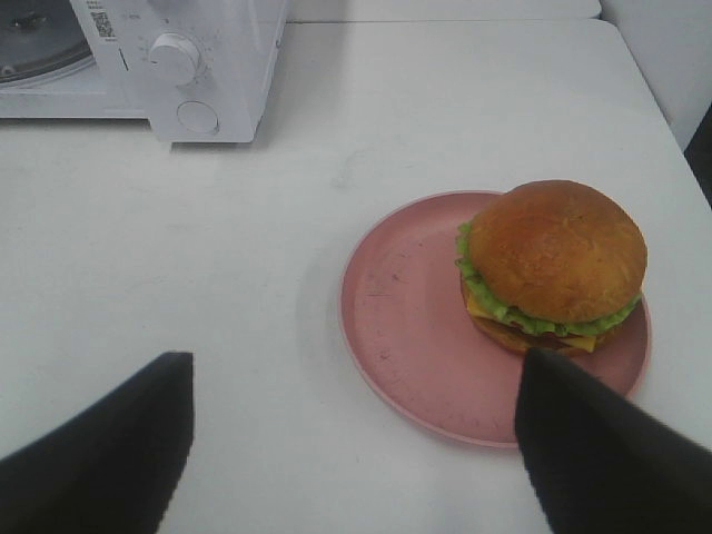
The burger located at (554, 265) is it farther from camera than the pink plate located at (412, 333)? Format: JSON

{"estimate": false}

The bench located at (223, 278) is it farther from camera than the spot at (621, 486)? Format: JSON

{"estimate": true}

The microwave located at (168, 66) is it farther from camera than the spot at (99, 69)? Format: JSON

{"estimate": false}

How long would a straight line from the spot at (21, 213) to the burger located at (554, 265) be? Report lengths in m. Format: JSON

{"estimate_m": 0.448}

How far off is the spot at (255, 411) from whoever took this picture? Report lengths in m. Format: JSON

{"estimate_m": 0.370}

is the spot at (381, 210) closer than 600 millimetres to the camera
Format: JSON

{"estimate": true}

